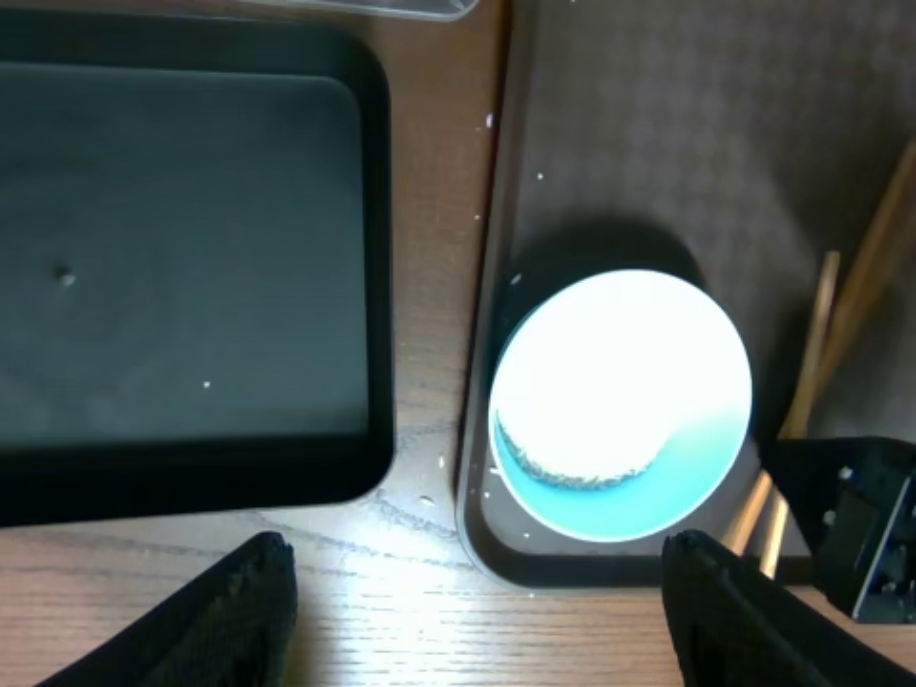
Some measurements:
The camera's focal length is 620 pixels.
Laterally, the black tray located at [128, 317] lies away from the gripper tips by fifteen centimetres to the left.
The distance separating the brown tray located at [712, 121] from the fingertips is twenty-seven centimetres.
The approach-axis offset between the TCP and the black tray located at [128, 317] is seventeen centimetres.
